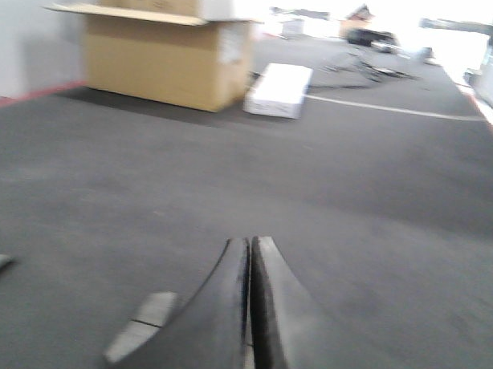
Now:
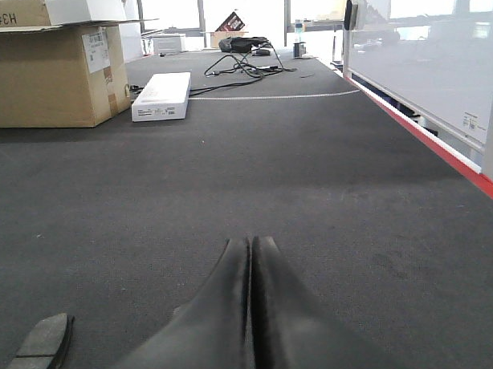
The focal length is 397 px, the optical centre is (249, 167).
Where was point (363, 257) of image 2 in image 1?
[439, 313]
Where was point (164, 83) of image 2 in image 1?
[283, 79]
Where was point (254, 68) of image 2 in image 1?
[375, 70]
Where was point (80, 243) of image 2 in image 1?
[189, 228]
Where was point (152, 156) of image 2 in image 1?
[259, 154]
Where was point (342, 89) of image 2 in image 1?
[464, 113]
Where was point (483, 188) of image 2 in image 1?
out of view
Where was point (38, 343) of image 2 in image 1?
[150, 311]
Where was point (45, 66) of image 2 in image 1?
[184, 52]
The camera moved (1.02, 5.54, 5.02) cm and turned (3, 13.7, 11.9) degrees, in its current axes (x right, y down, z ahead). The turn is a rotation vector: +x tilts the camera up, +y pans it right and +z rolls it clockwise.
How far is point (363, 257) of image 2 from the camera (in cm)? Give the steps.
Same point in image 1: (439, 313)
Lens distortion: small
Corrected for the turn = (439, 313) rotated by (-3, -13.7, -11.9) degrees = (361, 293)
Shift in y = 293 - 257 = 36 px
Pixels from centre = 293 - 167 = 126 px
Depth = (focal length * move down - pixels from centre * move ahead) / shift = (397 * 5.54 - 126 * 5.02) / 36 = (2199.38 - 632.52) / 36 = 1566.86 / 36 = 43.5 cm
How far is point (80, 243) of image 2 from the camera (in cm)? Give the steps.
Same point in image 1: (189, 228)
Lens distortion: small
Corrected for the turn = (189, 228) rotated by (-3, -13.7, -11.9) degrees = (103, 276)
Shift in y = 276 - 243 = 33 px
Pixels from centre = 276 - 167 = 109 px
Depth = (focal length * move down - pixels from centre * move ahead) / shift = (397 * 5.54 - 109 * 5.02) / 33 = (2199.38 - 547.18) / 33 = 1652.2 / 33 = 50.1 cm
